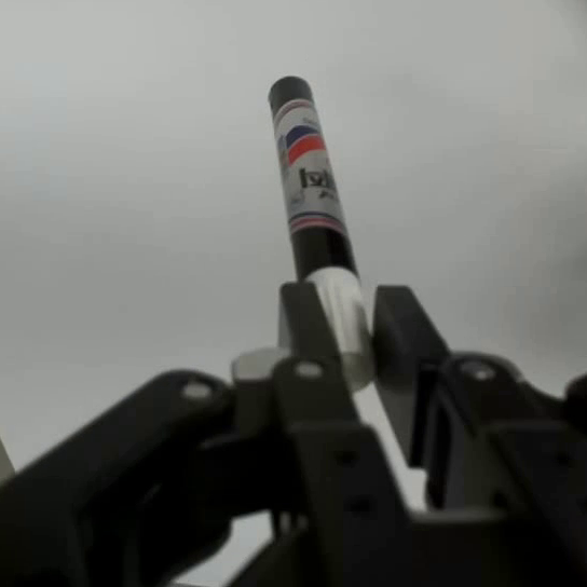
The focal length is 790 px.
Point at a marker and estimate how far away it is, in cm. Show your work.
Location: (322, 253)
Endpoints: (291, 240), (345, 228)
Size in pixels = √((345 − 291)² + (240 − 228)²) = 55 px
True size ≈ 1.3 cm
Depth = focal length × true size ÷ size in pixels = 790 × 1.3 ÷ 55 = 18.7 cm
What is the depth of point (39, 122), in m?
0.519
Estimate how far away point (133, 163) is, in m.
0.507
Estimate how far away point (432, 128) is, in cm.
42.7
